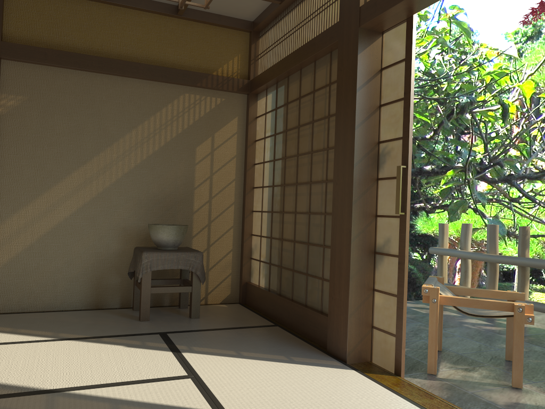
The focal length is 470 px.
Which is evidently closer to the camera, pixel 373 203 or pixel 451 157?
pixel 373 203

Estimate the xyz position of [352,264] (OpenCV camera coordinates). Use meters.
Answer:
(0.53, 0.40, 3.12)

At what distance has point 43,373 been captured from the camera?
2.70m

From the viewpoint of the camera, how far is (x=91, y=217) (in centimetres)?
445

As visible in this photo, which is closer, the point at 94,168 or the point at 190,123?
the point at 94,168

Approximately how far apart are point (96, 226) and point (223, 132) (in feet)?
5.18

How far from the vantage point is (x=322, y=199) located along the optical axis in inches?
145

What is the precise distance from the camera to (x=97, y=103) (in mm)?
4474

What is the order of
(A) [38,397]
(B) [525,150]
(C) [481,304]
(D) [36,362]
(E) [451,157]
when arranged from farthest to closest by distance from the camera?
(E) [451,157]
(B) [525,150]
(C) [481,304]
(D) [36,362]
(A) [38,397]

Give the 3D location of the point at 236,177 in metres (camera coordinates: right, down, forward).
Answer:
(-0.39, -0.29, 5.03)

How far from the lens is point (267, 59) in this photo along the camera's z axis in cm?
483

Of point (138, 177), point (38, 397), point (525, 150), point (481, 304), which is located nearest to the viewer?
point (38, 397)

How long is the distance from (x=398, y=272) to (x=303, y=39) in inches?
88.1

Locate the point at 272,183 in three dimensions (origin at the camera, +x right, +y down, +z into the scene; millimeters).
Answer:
(-3, -199, 4590)

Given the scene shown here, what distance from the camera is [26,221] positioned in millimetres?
4233

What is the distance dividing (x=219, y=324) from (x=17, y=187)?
7.13ft

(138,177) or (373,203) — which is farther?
(138,177)

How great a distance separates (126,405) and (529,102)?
8.00 metres

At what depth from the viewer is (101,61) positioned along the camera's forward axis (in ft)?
14.5

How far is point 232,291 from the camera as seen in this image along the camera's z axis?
5.02m

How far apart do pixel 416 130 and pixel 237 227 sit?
5.26m

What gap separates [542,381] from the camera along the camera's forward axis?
3.21 metres

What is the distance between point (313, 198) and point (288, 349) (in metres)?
1.19
